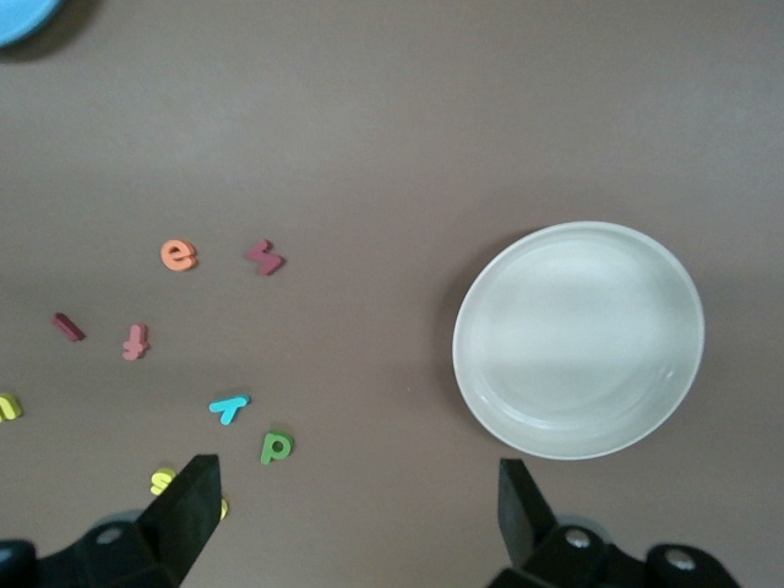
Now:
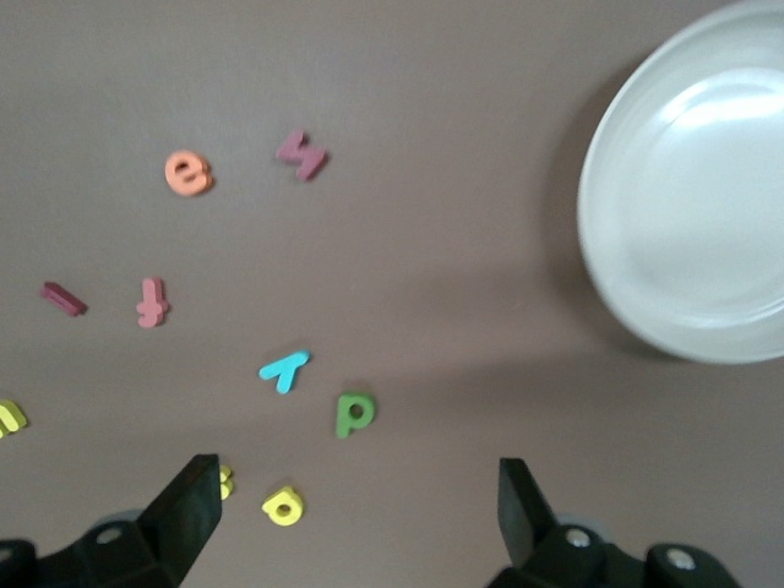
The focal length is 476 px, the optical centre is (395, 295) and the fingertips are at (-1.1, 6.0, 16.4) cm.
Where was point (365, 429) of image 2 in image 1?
[282, 460]
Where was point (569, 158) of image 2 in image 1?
[456, 294]
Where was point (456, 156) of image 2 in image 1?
[378, 277]
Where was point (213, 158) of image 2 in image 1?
[199, 247]
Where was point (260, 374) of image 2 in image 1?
[209, 407]
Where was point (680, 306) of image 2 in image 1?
[521, 412]
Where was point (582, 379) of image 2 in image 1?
[448, 450]
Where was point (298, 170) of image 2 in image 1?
[261, 267]
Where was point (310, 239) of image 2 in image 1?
[262, 317]
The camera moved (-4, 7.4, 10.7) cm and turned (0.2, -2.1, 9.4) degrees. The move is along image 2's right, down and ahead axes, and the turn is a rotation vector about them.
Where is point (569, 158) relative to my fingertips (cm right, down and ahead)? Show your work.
Match in image 1: (456, 294)
Lens distortion: small
Without the rotation = (456, 294) rotated by (-0.2, 2.1, -9.4) degrees = (473, 284)
Disparity in y = 284 − 158 = 126 px
Pixels from centre = 284 − 295 = -11 px
Depth = (focal length × move down − pixels from centre × move ahead) ÷ disparity = (476 × 7.4 − (-11) × 10.7) ÷ 126 = (3522.4 − (-117.7)) ÷ 126 = 3640.1 ÷ 126 = 28.9 cm
Right of the camera = (x − centre x) × depth ÷ focal length = (569 − 395) × 28.9 ÷ 476 = 10.6 cm
Down from the camera = (y − centre y) × depth ÷ focal length = (158 − 295) × 28.9 ÷ 476 = -8.3 cm
From the fingertips = (right, down, depth) − fingertips = (10.6, -8.3, 28.9) − (-1.1, 6.0, 16.4) = (11.7, -14.3, 12.5) cm
Between the fingers? no
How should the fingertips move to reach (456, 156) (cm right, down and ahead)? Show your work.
Match in image 1: (378, 277)
Lens distortion: small
Without the rotation = (378, 277) rotated by (-0.2, 2.1, -9.4) degrees = (393, 280)
Disparity in y = 280 − 156 = 124 px
Pixels from centre = 280 − 295 = -15 px
Depth = (focal length × move down − pixels from centre × move ahead) ÷ disparity = (476 × 7.4 − (-15) × 10.7) ÷ 124 = (3522.4 − (-160.5)) ÷ 124 = 3682.9 ÷ 124 = 29.7 cm
Right of the camera = (x − centre x) × depth ÷ focal length = (456 − 395) × 29.7 ÷ 476 = 3.8 cm
Down from the camera = (y − centre y) × depth ÷ focal length = (156 − 295) × 29.7 ÷ 476 = -8.7 cm
From the fingertips = (right, down, depth) − fingertips = (3.8, -8.7, 29.7) − (-1.1, 6.0, 16.4) = (4.9, -14.7, 13.3) cm
Between the fingers? no
